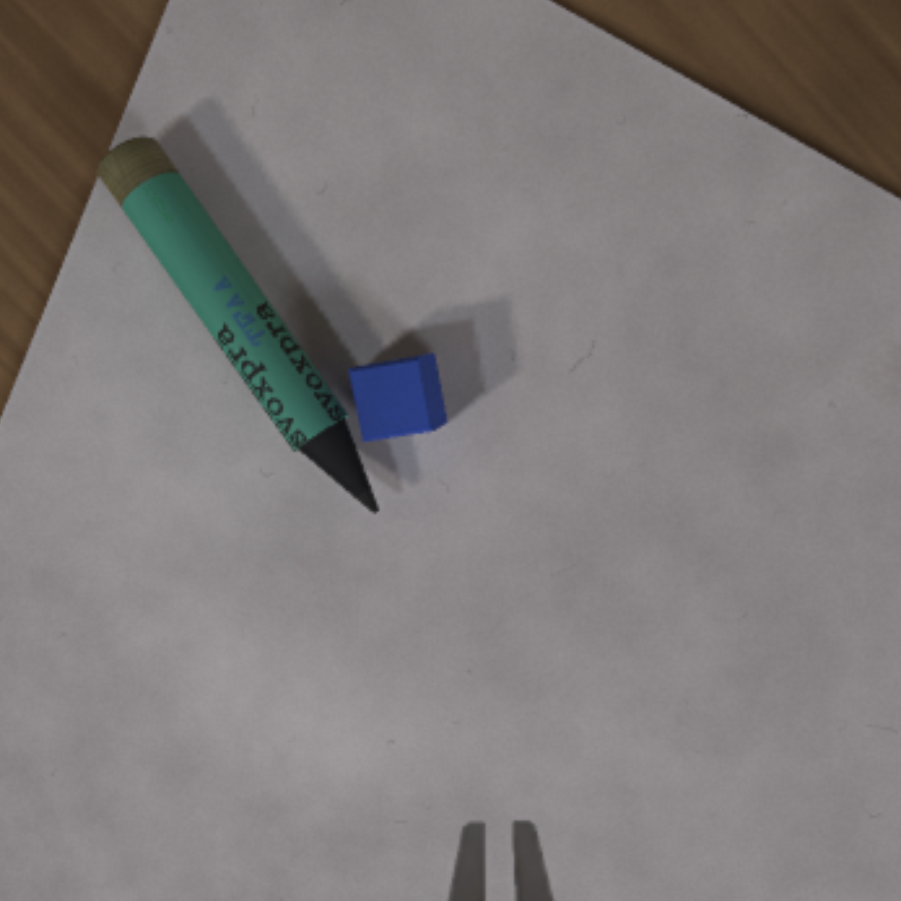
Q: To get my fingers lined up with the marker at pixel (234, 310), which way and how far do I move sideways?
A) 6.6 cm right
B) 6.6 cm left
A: B
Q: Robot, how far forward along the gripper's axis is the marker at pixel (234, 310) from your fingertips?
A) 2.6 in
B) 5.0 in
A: B
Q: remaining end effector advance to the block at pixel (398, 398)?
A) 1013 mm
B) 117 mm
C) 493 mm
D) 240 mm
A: B
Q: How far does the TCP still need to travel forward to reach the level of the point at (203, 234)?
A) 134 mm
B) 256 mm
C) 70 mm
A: A
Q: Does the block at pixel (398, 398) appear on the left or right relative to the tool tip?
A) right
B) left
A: B
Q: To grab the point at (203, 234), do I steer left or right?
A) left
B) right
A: A
